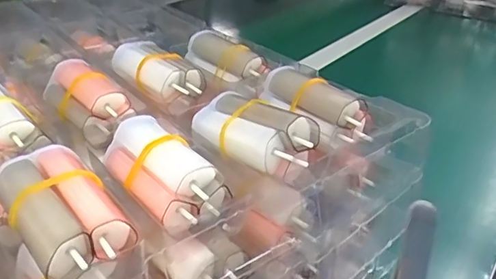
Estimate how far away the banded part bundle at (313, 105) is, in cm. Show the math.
Opposite edges: (266, 77), (363, 131)
Physical span ≈ 6.4 cm
Span in pixels = sqrt((363 - 266)^2 + (131 - 77)^2) = 111 px
Focal length ≈ 470 px
Depth = focal length * physical span / span in pixels = 470 * 6.4 / 111 = 27.1 cm
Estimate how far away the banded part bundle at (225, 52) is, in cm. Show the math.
Opposite edges: (189, 40), (260, 75)
Physical span ≈ 5.7 cm
Span in pixels = sqrt((260 - 189)^2 + (75 - 40)^2) = 79 px
Depth = focal length * physical span / span in pixels = 470 * 5.7 / 79 = 33.9 cm
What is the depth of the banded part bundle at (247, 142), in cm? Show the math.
Opposite edges: (193, 116), (308, 164)
Physical span ≈ 6.3 cm
Span in pixels = sqrt((308 - 193)^2 + (164 - 116)^2) = 125 px
Depth = focal length * physical span / span in pixels = 470 * 6.3 / 125 = 23.7 cm
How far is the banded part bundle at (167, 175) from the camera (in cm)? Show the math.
Opposite edges: (118, 125), (210, 218)
Physical span ≈ 6.0 cm
Span in pixels = sqrt((210 - 118)^2 + (218 - 125)^2) = 131 px
Depth = focal length * physical span / span in pixels = 470 * 6.0 / 131 = 21.5 cm
